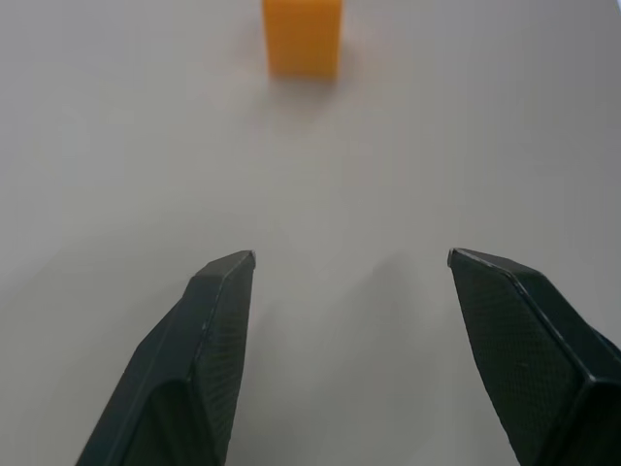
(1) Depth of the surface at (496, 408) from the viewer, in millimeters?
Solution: Around 76 millimeters.
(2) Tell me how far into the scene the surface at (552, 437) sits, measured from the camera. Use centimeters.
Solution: The surface at (552, 437) sits about 6.0 centimeters away.
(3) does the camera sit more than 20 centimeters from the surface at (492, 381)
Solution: no
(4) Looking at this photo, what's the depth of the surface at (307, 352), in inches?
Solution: About 4.0 inches from the camera.
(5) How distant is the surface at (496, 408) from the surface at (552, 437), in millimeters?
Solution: It's about 16 millimeters.
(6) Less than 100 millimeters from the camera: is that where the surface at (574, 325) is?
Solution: yes
